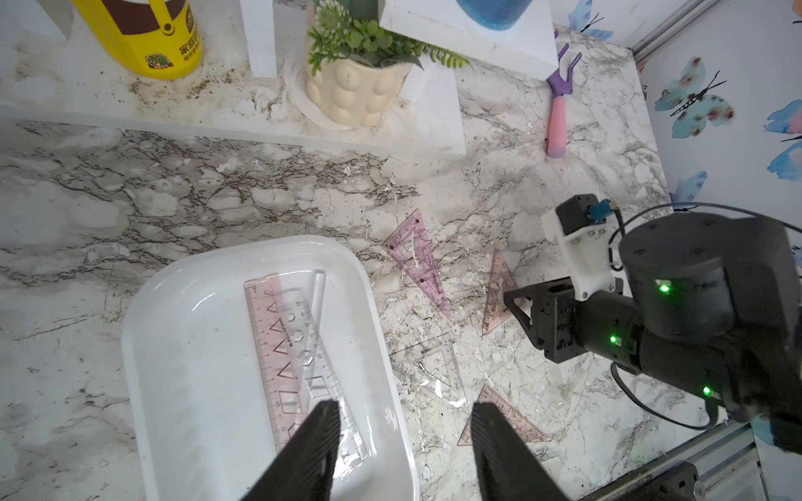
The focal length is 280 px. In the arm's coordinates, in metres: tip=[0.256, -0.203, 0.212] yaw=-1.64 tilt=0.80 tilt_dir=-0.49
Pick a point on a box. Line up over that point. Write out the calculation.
Box: at (183, 369)
Where the gripper would land: (326, 360)
Error right in the image ≈ -0.114 m
Error up in the image ≈ -0.002 m
Image right, in the arm's axes = (cos(yaw), sin(yaw)) = (cos(-1.64), sin(-1.64)) = (-0.069, -0.998)
Image up, in the arm's axes = (-sin(yaw), cos(yaw)) = (0.998, -0.069)
Move = error right * image right + error up * image up = -0.114 * (-0.069, -0.998) + (-0.002) * (0.998, -0.069) = (0.006, 0.114) m
New position = tip + move = (0.256, -0.203) + (0.006, 0.114) = (0.262, -0.089) m
Distance to move = sqrt(0.006^2 + 0.114^2) = 0.114 m
Lined up before the move (within 0.02 m)? 0.114 >= 0.02, so no
